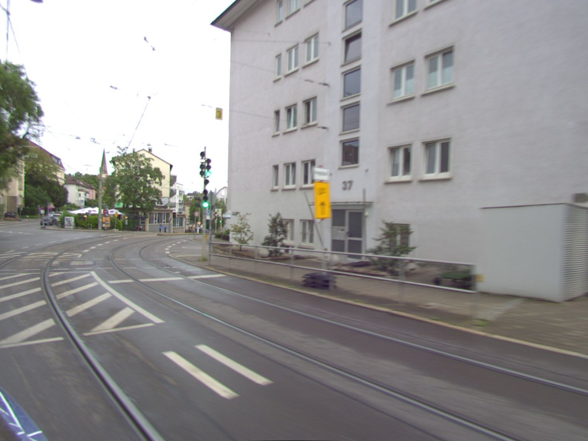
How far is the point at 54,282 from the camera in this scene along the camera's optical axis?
934 centimetres

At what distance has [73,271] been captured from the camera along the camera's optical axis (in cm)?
1184

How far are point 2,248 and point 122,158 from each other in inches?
1786

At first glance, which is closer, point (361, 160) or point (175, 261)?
point (361, 160)

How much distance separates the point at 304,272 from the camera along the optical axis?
11.4m

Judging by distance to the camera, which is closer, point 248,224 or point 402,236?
point 402,236

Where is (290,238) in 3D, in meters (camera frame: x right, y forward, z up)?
(-0.17, 18.24, -0.87)

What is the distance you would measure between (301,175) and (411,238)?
6.70m

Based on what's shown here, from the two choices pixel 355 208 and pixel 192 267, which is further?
pixel 355 208

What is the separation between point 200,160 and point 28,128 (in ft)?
82.8

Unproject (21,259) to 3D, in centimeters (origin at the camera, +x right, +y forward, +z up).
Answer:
(-1137, 1538, -158)

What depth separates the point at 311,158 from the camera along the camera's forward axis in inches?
669

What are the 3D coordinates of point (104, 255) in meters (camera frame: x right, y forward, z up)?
(-9.42, 18.27, -1.70)

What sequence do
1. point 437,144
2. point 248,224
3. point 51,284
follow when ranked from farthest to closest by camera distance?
point 248,224
point 437,144
point 51,284

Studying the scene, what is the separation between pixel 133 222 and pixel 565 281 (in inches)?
2534

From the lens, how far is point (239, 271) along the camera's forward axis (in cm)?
1167

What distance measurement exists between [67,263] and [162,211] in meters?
61.3

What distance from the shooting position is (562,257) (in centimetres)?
689

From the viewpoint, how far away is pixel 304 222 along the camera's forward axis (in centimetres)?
1764

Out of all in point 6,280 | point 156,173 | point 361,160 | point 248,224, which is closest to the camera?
point 6,280

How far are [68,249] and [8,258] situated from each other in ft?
20.5

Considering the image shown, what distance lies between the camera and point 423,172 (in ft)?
40.6

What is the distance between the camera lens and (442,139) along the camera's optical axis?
11.9m
